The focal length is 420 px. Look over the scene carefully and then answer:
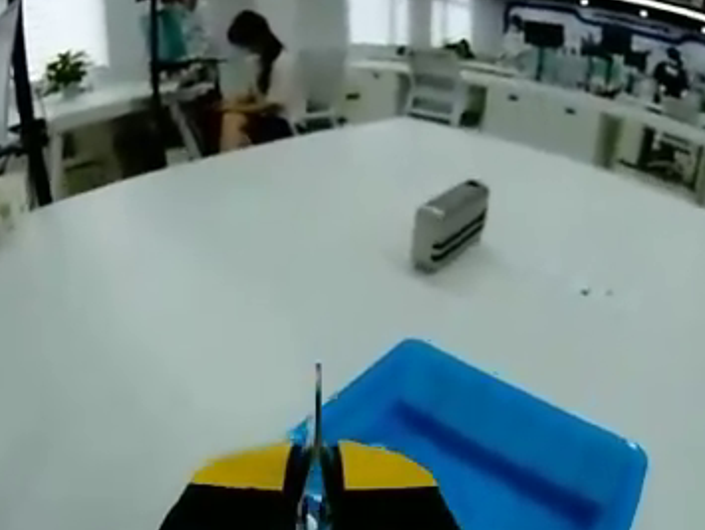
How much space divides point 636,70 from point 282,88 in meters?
4.40

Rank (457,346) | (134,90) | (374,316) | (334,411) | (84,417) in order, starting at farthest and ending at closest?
(134,90)
(374,316)
(457,346)
(84,417)
(334,411)

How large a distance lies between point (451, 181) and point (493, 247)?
222 millimetres

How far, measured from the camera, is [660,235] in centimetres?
52.9

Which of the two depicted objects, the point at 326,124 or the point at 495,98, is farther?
the point at 495,98

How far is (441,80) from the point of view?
2709mm

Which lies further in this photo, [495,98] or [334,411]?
[495,98]

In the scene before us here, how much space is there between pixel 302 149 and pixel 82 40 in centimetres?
387.2

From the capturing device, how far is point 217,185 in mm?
622

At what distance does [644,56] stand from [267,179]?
5.27 m

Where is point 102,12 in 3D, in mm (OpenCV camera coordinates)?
(-2414, -2485, 3042)

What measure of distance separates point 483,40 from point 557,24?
52.13 inches

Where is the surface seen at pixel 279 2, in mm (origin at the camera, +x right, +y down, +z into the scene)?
(-670, -2572, 3504)

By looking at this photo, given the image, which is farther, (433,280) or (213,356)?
(433,280)

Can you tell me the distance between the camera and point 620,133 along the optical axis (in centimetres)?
262.6

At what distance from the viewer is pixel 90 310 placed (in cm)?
33.7

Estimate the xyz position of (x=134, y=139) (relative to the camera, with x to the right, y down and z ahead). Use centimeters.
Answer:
(-131.8, -75.6, 222.5)

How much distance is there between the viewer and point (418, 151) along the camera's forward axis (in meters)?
0.81

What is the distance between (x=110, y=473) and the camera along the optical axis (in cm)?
20.2

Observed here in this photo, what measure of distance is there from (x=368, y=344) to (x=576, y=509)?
20.1cm

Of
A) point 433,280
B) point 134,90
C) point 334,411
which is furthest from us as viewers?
point 134,90

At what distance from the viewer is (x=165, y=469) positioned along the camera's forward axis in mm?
214

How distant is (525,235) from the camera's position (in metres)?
0.51
